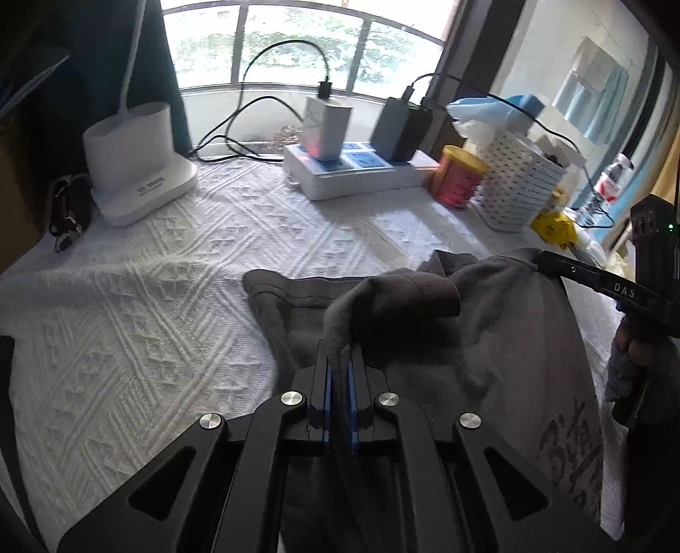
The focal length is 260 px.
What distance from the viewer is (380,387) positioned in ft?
0.28

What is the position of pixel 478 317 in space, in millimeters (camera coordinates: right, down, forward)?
(98, 25, 162)

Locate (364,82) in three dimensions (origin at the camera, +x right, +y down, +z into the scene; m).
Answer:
(0.182, -1.349, 1.390)

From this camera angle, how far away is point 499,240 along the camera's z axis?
0.26 metres

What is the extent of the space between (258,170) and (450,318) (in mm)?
219

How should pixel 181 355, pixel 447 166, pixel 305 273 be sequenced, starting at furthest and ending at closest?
pixel 447 166 > pixel 305 273 > pixel 181 355

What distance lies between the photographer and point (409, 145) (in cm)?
23.9

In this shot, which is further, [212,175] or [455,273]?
[212,175]

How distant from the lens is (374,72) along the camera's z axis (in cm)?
134.3

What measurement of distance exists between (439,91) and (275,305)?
380 mm

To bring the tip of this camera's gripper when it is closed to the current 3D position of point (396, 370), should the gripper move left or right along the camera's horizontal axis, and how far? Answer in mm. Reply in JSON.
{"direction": "right", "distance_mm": 32}

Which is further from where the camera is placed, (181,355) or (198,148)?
(198,148)

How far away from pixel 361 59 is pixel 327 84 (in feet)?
5.42

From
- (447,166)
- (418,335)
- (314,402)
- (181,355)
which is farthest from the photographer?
(447,166)

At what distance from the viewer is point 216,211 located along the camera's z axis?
0.19 meters

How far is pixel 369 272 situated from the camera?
0.19 meters

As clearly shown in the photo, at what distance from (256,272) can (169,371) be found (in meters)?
0.08

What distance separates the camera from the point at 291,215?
205 mm

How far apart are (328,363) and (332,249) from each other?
0.11m

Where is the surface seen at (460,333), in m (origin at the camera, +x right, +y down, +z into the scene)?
(0.080, 0.034, 0.154)

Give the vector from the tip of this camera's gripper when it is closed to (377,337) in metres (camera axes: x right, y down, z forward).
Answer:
(0.021, -0.005, 0.007)

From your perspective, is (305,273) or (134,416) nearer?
(134,416)

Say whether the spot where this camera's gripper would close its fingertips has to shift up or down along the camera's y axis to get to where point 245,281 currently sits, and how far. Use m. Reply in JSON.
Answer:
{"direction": "up", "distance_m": 0.035}

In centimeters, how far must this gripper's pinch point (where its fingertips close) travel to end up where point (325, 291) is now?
4.3

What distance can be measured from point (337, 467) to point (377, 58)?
76.91 inches

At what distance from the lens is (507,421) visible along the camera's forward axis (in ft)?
0.38

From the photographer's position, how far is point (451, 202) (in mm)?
269
